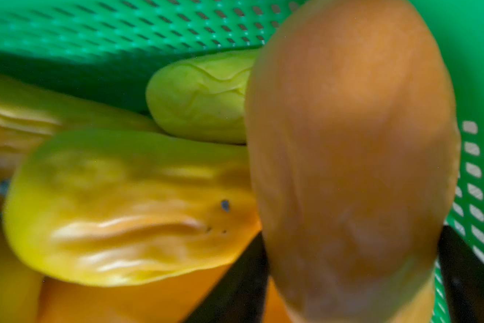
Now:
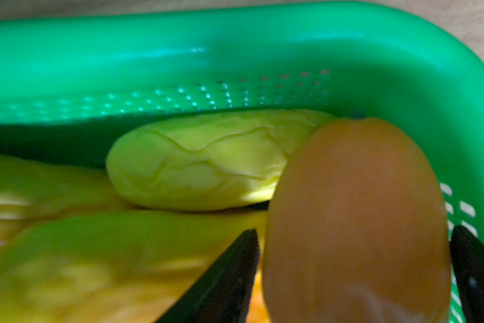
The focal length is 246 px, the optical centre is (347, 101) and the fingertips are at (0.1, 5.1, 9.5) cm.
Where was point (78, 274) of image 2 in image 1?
[98, 167]
